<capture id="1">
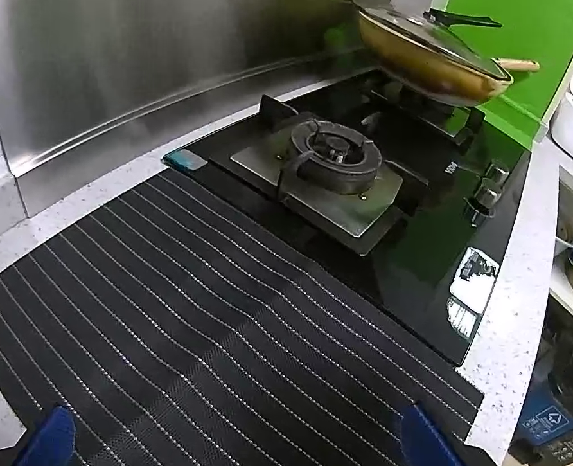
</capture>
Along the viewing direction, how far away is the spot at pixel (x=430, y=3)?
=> 774 millimetres
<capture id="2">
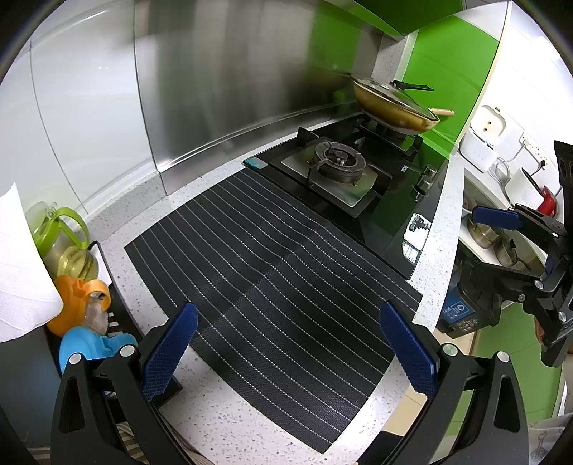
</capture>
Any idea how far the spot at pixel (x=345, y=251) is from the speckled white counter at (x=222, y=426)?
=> 319 millimetres
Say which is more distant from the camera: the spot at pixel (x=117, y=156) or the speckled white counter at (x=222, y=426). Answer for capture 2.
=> the spot at pixel (x=117, y=156)
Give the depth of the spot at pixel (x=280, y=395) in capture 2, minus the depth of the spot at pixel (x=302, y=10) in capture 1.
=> -370 millimetres
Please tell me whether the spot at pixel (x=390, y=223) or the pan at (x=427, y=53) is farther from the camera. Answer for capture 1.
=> the pan at (x=427, y=53)
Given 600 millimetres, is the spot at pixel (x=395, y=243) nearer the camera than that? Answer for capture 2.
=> yep
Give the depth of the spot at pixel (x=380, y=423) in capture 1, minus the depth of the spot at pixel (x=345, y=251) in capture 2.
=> -67 millimetres
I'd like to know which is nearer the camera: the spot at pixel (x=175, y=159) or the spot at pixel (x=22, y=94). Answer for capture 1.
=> the spot at pixel (x=22, y=94)
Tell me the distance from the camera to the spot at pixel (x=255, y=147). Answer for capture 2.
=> 497 millimetres
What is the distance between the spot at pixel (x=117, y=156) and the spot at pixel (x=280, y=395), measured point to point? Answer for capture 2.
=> 416 millimetres
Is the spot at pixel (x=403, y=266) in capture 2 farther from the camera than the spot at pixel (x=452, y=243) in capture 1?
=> nope
